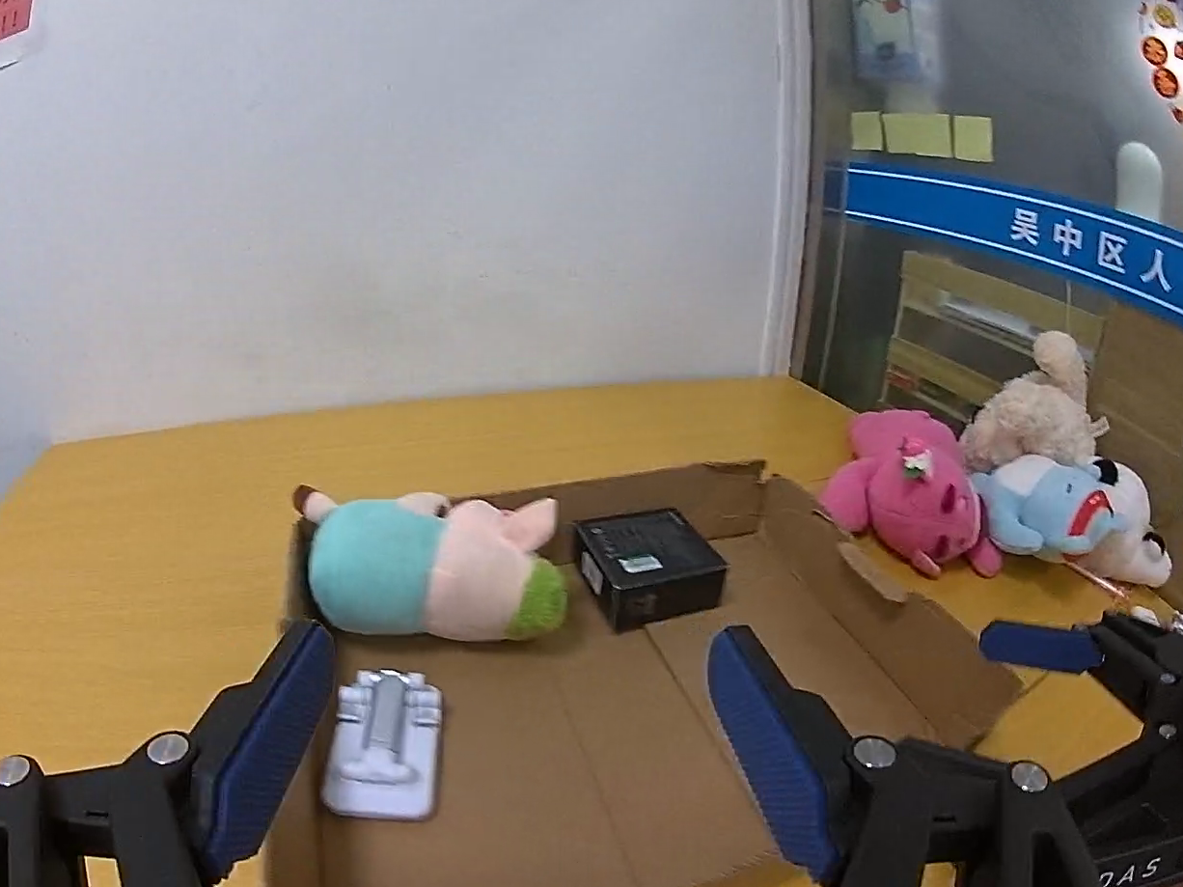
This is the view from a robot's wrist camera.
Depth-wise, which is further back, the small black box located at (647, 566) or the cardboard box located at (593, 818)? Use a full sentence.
In this photo, of the small black box located at (647, 566) and the cardboard box located at (593, 818), the more distant one is the small black box.
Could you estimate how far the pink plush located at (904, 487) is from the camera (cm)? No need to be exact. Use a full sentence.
The pink plush located at (904, 487) has a depth from the camera of 50 centimeters.
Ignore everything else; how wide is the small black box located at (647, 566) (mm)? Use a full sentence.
A gripper closing on the small black box located at (647, 566) needs an opening of about 110 millimeters.
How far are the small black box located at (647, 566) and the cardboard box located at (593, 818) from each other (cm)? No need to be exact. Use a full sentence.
distance from the small black box located at (647, 566) to the cardboard box located at (593, 818) is roughly 21 centimeters
